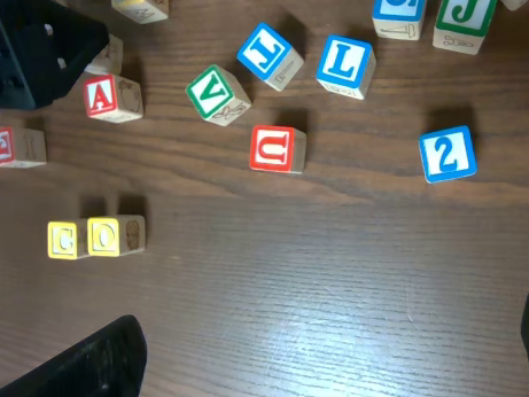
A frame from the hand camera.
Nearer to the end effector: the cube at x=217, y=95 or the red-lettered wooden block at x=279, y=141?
red-lettered wooden block

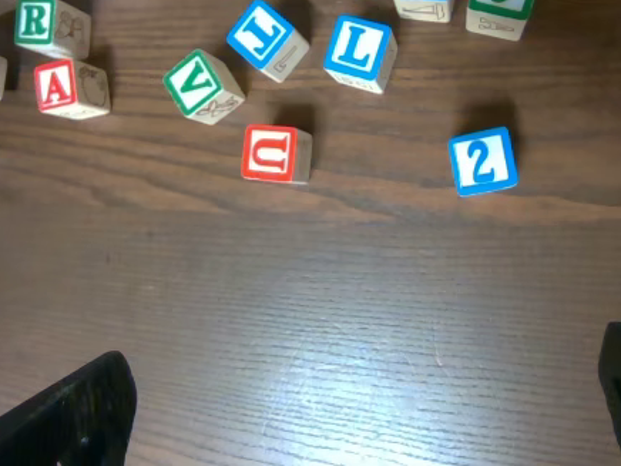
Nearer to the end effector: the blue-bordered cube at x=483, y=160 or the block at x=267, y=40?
blue-bordered cube

